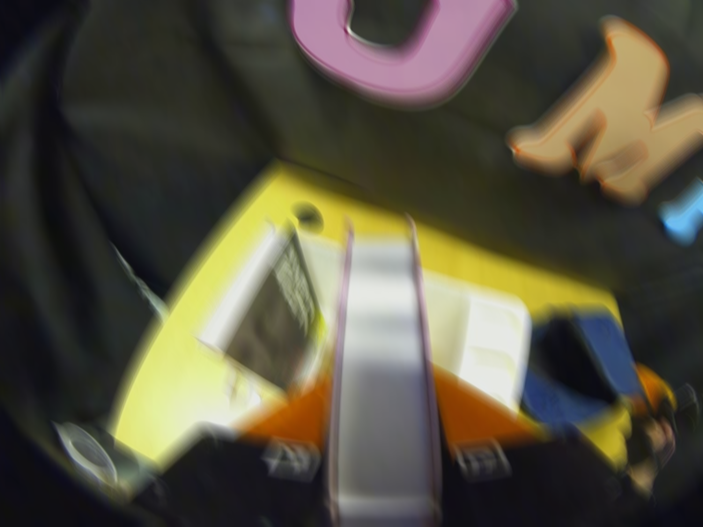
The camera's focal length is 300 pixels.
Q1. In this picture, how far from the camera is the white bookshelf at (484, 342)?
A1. 33.9 centimeters

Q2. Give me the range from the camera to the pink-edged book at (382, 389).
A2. 10.3 centimeters

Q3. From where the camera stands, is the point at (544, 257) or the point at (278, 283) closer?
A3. The point at (278, 283)

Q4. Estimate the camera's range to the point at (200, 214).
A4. 67.9 centimeters

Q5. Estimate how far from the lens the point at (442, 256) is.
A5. 64.3 centimeters

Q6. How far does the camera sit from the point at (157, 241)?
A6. 65.7 centimeters

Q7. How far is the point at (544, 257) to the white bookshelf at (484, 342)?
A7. 43.1 centimeters

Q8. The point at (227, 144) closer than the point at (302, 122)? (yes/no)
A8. No

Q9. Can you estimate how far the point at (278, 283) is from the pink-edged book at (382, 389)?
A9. 21.4 centimeters

